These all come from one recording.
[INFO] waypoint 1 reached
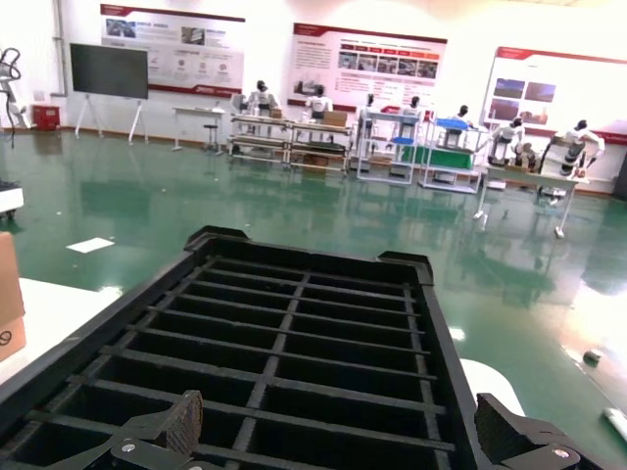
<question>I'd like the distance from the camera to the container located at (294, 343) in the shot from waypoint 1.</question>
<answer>Estimated at 0.41 meters.</answer>
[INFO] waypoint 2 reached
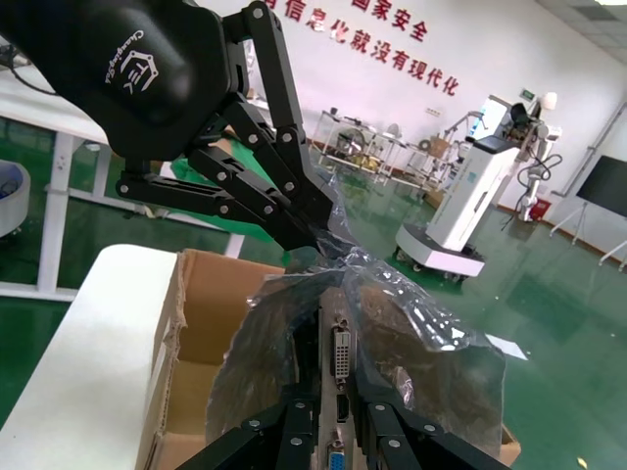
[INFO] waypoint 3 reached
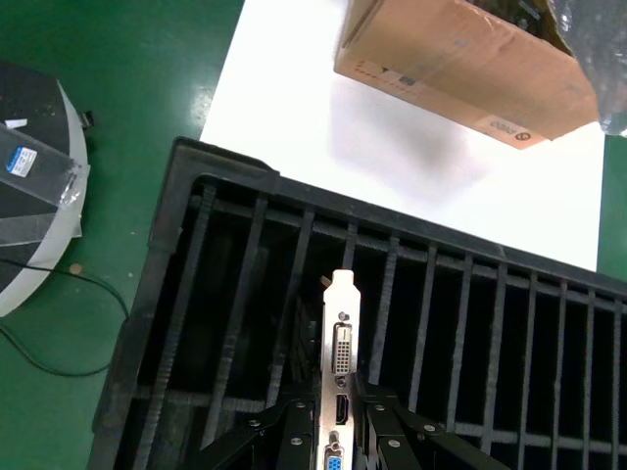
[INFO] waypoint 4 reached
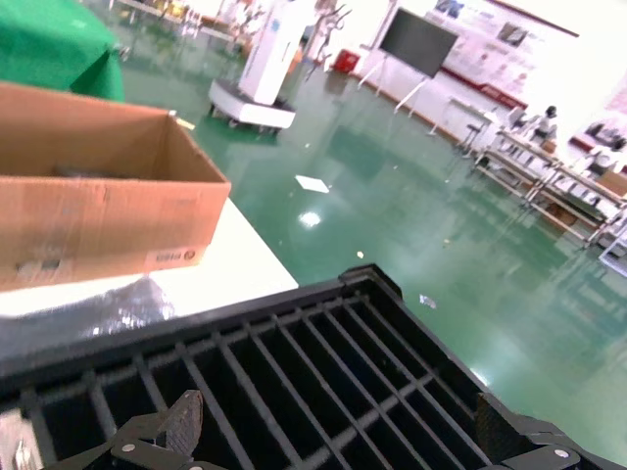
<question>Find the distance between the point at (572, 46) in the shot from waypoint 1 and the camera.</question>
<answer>Somewhere near 5.50 meters.</answer>
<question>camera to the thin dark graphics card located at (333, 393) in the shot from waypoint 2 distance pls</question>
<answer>About 0.15 meters.</answer>
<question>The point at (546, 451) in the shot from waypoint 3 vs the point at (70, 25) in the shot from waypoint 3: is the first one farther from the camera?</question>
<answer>no</answer>
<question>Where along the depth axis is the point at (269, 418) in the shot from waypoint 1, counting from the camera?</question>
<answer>The point at (269, 418) in the shot from waypoint 1 sits about 0.30 meters away.</answer>
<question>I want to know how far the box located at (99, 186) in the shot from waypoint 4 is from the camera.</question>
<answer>0.44 meters, roughly.</answer>
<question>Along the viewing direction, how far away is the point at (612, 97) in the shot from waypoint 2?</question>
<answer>Approximately 6.05 meters.</answer>
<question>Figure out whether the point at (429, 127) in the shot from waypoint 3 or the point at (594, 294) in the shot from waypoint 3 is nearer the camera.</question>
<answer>It's the point at (594, 294) in the shot from waypoint 3.</answer>
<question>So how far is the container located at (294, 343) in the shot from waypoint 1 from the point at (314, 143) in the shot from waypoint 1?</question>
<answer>They're about 5.78 meters apart.</answer>
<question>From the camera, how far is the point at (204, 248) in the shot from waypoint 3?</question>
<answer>Depth: 0.30 meters.</answer>
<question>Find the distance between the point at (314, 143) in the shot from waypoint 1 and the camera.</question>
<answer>5.97 meters or so.</answer>
